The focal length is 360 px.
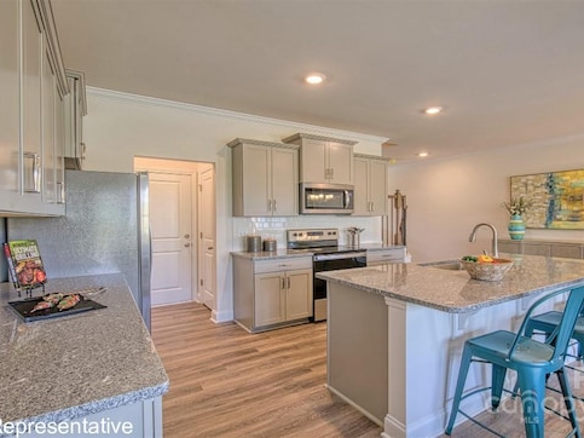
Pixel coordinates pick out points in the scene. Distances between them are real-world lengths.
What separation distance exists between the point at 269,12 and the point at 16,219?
2.08 metres

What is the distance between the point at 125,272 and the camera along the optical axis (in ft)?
9.03

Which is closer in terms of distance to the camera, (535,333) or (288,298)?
(535,333)

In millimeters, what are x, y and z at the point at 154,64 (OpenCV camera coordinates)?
(-1077, -1213, 2889)

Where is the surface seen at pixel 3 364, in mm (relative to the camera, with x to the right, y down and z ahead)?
(-807, 409, 1053)

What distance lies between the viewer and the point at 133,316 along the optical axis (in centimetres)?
156

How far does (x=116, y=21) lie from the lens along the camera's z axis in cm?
228

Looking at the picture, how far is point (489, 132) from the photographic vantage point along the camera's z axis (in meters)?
4.92

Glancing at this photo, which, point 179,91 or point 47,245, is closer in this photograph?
point 47,245

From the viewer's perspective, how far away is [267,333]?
3774mm

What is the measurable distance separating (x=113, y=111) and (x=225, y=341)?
2502 millimetres

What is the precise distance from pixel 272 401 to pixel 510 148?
18.6 ft

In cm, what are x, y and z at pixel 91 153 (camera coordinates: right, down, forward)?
(-191, -63, 354)

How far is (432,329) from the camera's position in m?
1.93

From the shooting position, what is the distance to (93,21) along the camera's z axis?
229cm

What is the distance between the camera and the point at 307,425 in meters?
2.13

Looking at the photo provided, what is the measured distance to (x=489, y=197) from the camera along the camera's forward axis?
6194 mm

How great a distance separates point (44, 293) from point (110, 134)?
2.03m

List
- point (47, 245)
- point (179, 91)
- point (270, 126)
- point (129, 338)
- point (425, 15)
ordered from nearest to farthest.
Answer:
point (129, 338) < point (425, 15) < point (47, 245) < point (179, 91) < point (270, 126)

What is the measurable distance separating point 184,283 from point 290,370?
2848 millimetres

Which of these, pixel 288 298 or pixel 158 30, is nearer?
pixel 158 30

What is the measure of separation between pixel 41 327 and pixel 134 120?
9.07 feet

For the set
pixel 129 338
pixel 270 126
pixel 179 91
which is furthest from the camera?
pixel 270 126
